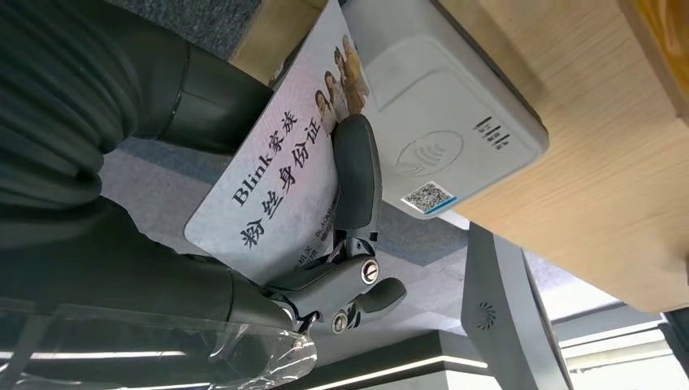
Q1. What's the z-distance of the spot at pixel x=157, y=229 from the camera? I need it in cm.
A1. 169.2 centimeters

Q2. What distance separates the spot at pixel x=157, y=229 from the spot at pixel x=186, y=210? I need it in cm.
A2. 24.1 centimeters

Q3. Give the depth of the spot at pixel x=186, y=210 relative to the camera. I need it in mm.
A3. 1583 millimeters

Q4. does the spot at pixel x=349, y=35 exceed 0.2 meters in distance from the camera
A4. No

